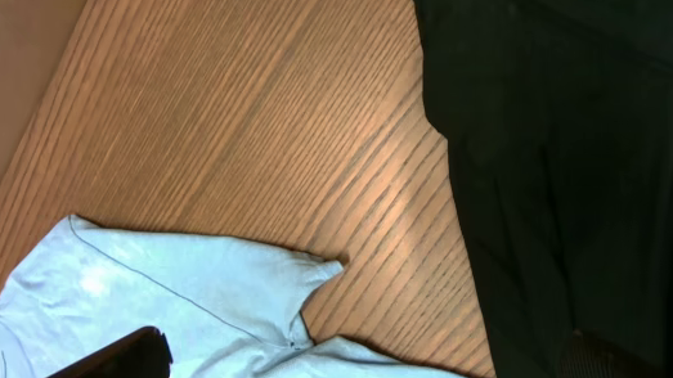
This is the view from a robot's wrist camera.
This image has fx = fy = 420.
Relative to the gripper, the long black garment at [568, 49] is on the right.
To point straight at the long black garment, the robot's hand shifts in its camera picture up.
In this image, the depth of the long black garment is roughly 24.7 centimetres.
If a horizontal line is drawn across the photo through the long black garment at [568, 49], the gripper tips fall below it.
